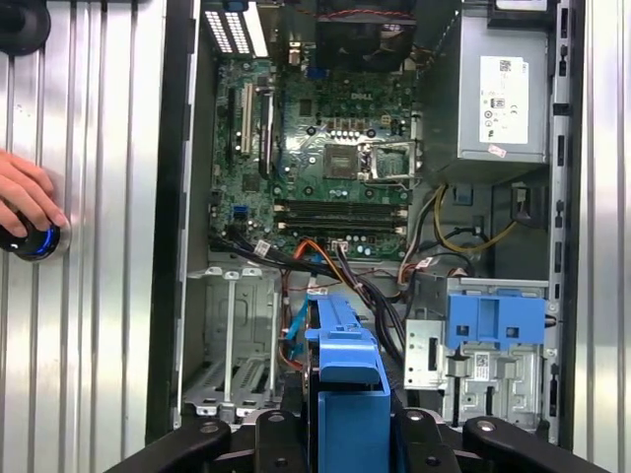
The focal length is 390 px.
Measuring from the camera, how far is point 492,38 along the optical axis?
1.133ft

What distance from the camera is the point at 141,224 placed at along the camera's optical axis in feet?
1.648

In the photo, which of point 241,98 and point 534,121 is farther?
point 241,98

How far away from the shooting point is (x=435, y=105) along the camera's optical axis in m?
0.420

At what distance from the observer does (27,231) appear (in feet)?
1.471

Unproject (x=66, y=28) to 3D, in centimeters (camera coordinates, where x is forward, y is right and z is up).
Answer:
(50.9, -32.4, 28.0)

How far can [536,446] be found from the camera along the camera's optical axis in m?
0.101

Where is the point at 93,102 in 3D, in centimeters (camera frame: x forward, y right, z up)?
(50.6, -28.7, 18.0)

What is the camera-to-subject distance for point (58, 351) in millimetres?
498

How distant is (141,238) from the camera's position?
0.502 m

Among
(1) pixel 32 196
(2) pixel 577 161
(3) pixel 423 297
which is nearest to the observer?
(2) pixel 577 161

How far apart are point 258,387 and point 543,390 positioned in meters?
0.257

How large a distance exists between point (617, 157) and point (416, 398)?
0.425m

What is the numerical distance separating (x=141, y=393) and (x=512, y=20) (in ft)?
1.894

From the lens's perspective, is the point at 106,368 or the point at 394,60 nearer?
the point at 394,60

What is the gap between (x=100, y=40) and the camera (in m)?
0.509

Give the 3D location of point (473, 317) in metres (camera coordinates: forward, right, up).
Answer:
(0.327, 0.135, -0.064)

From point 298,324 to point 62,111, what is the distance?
41.3 cm

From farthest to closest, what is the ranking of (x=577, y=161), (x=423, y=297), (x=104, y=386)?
1. (x=104, y=386)
2. (x=423, y=297)
3. (x=577, y=161)

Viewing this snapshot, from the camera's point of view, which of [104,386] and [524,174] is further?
[104,386]

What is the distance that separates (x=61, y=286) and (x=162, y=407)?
0.914 feet

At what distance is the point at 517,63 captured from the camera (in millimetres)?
345

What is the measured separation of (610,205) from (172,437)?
0.593m
